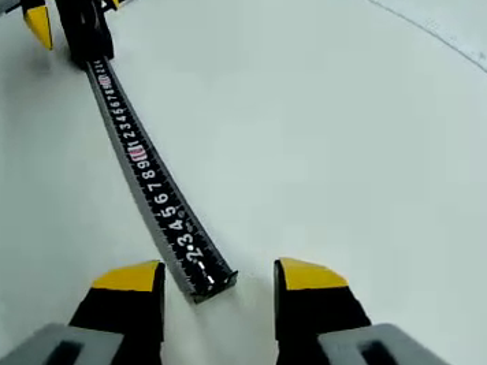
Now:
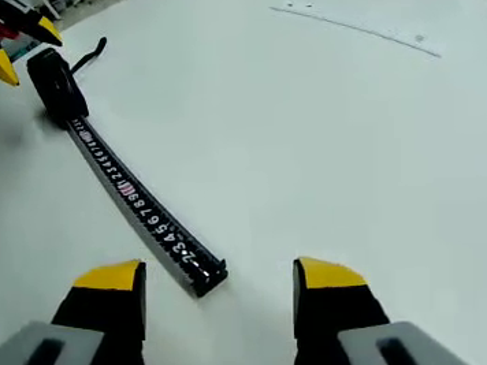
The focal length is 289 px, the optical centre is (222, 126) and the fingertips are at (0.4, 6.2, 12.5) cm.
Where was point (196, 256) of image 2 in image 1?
[204, 256]
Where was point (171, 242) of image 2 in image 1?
[177, 232]
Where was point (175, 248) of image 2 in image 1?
[180, 240]
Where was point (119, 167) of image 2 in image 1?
[134, 125]
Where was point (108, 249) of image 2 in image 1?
[107, 222]
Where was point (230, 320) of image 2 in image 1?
[231, 329]
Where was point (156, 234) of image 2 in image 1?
[161, 218]
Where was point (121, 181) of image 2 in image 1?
[133, 142]
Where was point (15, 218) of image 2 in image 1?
[12, 163]
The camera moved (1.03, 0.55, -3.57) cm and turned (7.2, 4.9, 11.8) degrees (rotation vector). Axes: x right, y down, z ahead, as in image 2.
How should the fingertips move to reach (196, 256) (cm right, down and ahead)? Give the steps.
In image 1: (204, 256)
Lens distortion: noticeable, but triangulation still works here
With the camera's turn undone = (204, 256) rotated by (-7.2, -4.9, -11.8) degrees = (210, 307)
Disparity in y = 307 − 256 = 51 px
Pixels from centre = 307 − 126 = 181 px
Depth = (focal length × move down − pixels from centre × move ahead) ÷ disparity = (289 × 0.55 − 181 × (-3.57)) ÷ 51 = (158.95 − (-646.17)) ÷ 51 = 805.12 ÷ 51 = 15.8 cm
Right of the camera ≈ -1.5 cm
Down from the camera ≈ 7.7 cm
From the fingertips = (right, down, depth) − fingertips = (-1.5, 7.7, 15.8) − (0.4, 6.2, 12.5) = (-1.9, 1.5, 3.3) cm
Between the fingers? no
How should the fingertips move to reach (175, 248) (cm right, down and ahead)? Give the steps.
In image 1: (180, 240)
Lens distortion: small
With the camera's turn undone = (180, 240) rotated by (-7.2, -4.9, -11.8) degrees = (181, 296)
Disparity in y = 296 − 248 = 48 px
Pixels from centre = 296 − 126 = 170 px
Depth = (focal length × move down − pixels from centre × move ahead) ÷ disparity = (289 × 0.55 − 170 × (-3.57)) ÷ 48 = (158.95 − (-606.9)) ÷ 48 = 765.85 ÷ 48 = 16.0 cm
Right of the camera ≈ -2.8 cm
Down from the camera ≈ 7.2 cm
From the fingertips = (right, down, depth) − fingertips = (-2.8, 7.2, 16.0) − (0.4, 6.2, 12.5) = (-3.2, 1.0, 3.5) cm
Between the fingers? no
